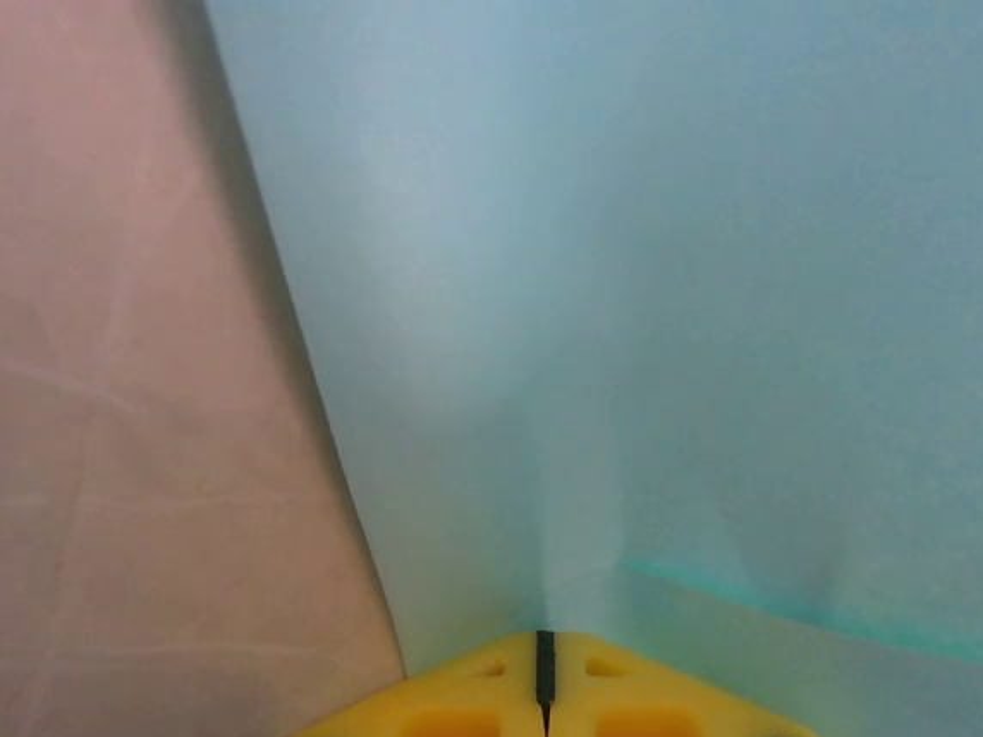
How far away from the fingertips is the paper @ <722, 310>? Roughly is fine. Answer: 2 in.
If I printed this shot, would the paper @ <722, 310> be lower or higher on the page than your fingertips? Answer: Higher.
